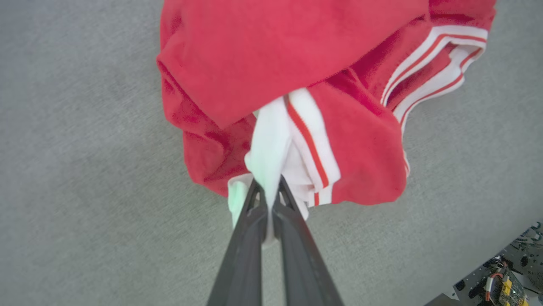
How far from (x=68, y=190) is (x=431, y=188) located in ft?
1.118

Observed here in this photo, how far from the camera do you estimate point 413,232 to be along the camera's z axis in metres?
0.207

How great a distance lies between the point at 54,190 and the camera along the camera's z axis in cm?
17.8

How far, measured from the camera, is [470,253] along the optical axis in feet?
0.714

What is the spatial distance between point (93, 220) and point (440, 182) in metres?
0.329

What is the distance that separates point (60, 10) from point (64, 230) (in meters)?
0.201

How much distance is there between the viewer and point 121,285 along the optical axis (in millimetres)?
179

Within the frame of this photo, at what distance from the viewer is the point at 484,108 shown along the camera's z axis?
211 millimetres

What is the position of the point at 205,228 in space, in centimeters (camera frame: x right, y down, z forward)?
(-5.7, 7.0, 18.3)

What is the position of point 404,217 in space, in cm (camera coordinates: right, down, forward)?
(13.3, 6.9, 20.4)

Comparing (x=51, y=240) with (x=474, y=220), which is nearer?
(x=51, y=240)

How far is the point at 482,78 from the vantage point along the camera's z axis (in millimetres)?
211

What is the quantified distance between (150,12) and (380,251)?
0.317 meters

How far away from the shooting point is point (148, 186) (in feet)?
0.593

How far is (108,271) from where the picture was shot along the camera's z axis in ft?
0.584
